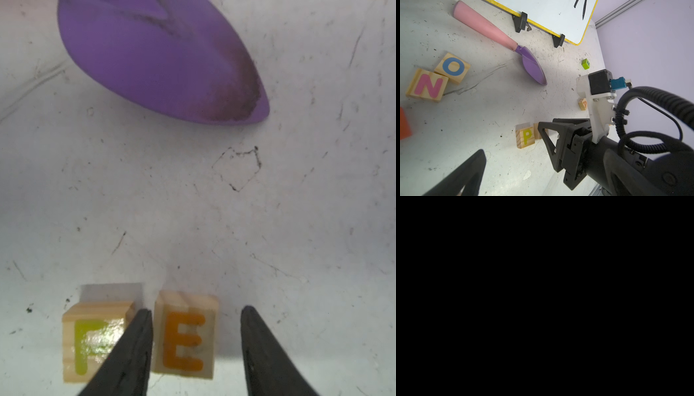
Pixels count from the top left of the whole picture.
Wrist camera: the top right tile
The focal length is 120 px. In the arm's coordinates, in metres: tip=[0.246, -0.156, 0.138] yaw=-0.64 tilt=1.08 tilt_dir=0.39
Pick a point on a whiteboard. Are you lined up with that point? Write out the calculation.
Whiteboard: at (544, 4)
Going straight down, the gripper lands at: (488, 149)
Error right in the picture ≈ 0.052 m
Error up in the picture ≈ 0.290 m
Picture right, in the arm's axes = (cos(yaw), sin(yaw)) = (cos(-0.64), sin(-0.64)) = (0.802, -0.597)
Picture up, in the arm's axes = (-sin(yaw), cos(yaw)) = (0.597, 0.802)
Move = error right × picture right + error up × picture up = 0.052 × (0.802, -0.597) + 0.290 × (0.597, 0.802) = (0.215, 0.202) m
Goal = tip + move = (0.246, -0.156) + (0.215, 0.202) = (0.461, 0.046) m
Length of the move = √(0.215² + 0.202²) = 0.295 m
Lined up (within 0.02 m)? 0.295 ≥ 0.02, so no
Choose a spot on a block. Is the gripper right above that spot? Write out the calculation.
Block: at (583, 104)
Going straight down, the gripper lands at: (488, 149)
Error right in the picture ≈ 0.276 m
Error up in the picture ≈ 0.115 m
Picture right, in the arm's axes = (cos(yaw), sin(yaw)) = (cos(-0.64), sin(-0.64)) = (0.802, -0.597)
Picture up, in the arm's axes = (-sin(yaw), cos(yaw)) = (0.597, 0.802)
Move = error right × picture right + error up × picture up = 0.276 × (0.802, -0.597) + 0.115 × (0.597, 0.802) = (0.290, -0.073) m
Goal = tip + move = (0.246, -0.156) + (0.290, -0.073) = (0.536, -0.229) m
Length of the move = √(0.290² + (-0.073)²) = 0.299 m
Lined up (within 0.02 m)? 0.299 ≥ 0.02, so no
